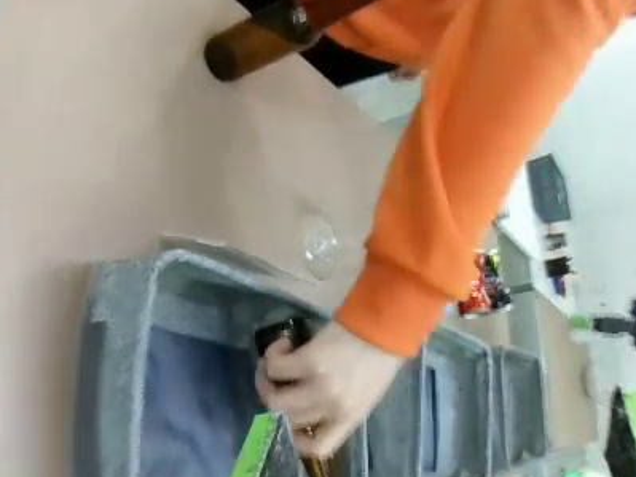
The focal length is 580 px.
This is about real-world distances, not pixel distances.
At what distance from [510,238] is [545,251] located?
74.5 cm

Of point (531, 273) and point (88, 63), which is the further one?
point (531, 273)

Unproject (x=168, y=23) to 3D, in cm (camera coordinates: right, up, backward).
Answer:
(-15.1, 21.6, -54.2)

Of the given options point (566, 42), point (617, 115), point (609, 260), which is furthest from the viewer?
point (609, 260)

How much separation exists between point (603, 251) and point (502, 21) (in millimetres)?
3605

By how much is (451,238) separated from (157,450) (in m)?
0.279

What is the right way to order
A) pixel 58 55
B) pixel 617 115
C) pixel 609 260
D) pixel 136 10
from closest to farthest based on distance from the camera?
pixel 58 55 → pixel 136 10 → pixel 617 115 → pixel 609 260

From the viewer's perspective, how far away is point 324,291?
0.677 meters

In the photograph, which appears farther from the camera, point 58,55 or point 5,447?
point 58,55

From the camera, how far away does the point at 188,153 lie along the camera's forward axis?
0.534 meters

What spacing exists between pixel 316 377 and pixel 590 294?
3.573m

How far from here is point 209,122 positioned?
0.569m

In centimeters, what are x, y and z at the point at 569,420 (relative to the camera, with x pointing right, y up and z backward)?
(97.4, -70.0, -201.6)

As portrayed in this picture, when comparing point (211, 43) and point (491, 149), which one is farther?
point (211, 43)

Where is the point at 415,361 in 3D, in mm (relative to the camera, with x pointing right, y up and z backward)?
(105, -132, -608)

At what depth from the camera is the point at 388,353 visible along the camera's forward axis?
1.365 ft

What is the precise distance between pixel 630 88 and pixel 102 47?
311.3 cm

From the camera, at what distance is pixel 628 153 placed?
3179 mm

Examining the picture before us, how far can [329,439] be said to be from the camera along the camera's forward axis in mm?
425

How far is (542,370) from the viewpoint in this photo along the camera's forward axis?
1.117m

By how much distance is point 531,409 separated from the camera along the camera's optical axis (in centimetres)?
110.7

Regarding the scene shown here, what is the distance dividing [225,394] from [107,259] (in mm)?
164

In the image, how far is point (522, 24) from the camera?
1.242ft
